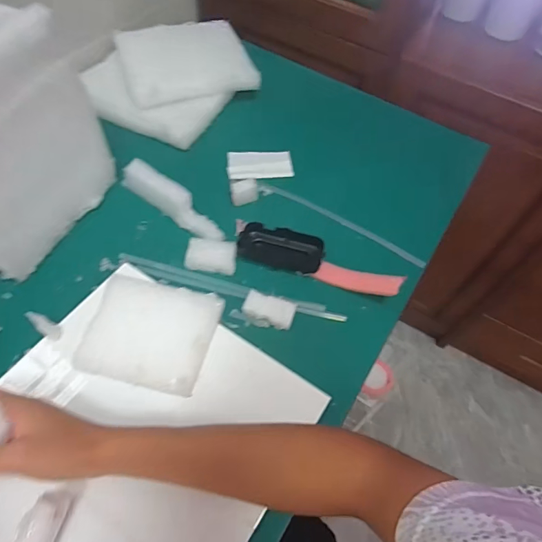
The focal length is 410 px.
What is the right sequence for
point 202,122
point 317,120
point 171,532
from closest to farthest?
point 171,532, point 202,122, point 317,120

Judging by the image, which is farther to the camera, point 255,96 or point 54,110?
point 255,96

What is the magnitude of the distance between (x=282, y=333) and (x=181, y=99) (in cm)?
41.8

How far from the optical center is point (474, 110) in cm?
72.5

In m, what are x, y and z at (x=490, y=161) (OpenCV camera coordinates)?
(0.422, -0.211, 0.778)

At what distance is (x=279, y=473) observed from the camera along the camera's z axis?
0.356 m

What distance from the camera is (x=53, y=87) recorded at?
0.437 meters

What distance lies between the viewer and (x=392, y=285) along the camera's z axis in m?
0.488

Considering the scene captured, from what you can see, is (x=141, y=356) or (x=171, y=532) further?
(x=141, y=356)

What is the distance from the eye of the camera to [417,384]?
1248 mm

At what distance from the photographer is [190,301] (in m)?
0.460

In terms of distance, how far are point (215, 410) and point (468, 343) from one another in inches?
42.51

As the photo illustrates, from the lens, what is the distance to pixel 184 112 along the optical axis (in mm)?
646

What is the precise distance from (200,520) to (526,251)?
831 millimetres

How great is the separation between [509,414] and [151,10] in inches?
52.89

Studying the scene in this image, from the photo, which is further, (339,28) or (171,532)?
(339,28)

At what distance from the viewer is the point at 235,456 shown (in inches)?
14.12

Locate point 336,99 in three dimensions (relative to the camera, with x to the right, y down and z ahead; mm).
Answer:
(119, -311, 737)

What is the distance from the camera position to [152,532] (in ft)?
1.199

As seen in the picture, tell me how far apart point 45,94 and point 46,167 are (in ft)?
0.247

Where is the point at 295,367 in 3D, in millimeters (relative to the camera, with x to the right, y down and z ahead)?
(29, 112, 471)

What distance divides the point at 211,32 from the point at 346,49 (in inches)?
9.75

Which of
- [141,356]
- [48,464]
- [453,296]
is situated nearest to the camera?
[48,464]
